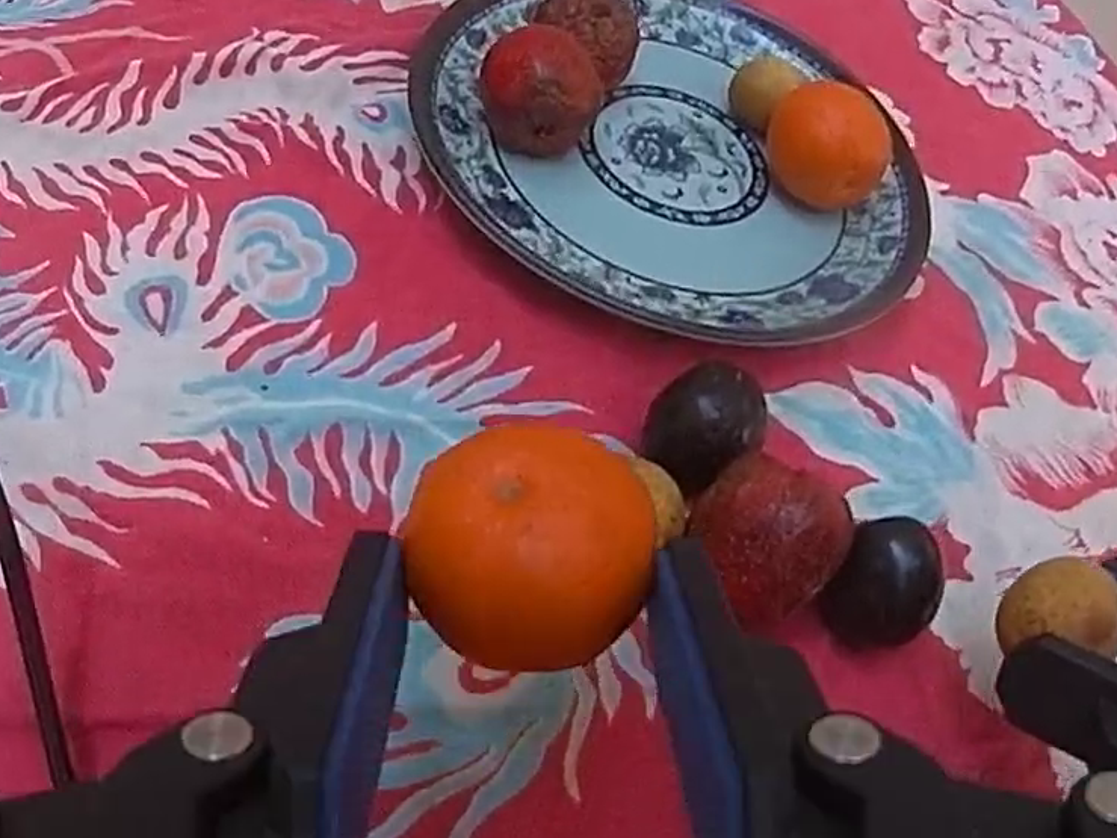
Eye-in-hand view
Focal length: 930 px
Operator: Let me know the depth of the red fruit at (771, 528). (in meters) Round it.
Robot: Its depth is about 0.16 m.
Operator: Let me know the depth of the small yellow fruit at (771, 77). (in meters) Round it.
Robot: Its depth is about 0.25 m.
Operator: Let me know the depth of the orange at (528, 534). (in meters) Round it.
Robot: Its depth is about 0.11 m.
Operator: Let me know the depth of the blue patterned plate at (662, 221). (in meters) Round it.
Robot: Its depth is about 0.23 m.
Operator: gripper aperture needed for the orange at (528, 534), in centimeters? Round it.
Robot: 3 cm, roughly.
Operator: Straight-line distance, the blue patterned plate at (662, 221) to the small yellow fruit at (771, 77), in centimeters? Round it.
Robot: Roughly 6 cm in a straight line.
